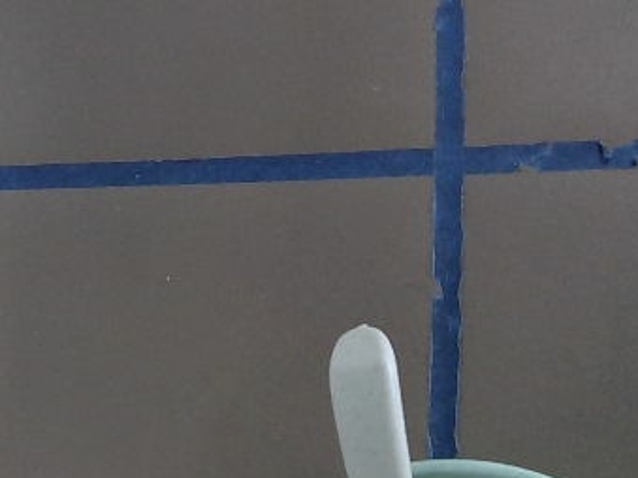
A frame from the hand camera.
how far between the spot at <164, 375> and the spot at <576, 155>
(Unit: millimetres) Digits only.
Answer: 158
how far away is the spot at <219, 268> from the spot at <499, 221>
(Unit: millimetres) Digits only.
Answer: 98
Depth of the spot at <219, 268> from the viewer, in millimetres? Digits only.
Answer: 308
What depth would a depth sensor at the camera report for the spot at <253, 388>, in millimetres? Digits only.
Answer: 293
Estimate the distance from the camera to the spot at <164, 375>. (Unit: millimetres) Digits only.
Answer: 302
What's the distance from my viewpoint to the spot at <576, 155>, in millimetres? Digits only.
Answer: 290
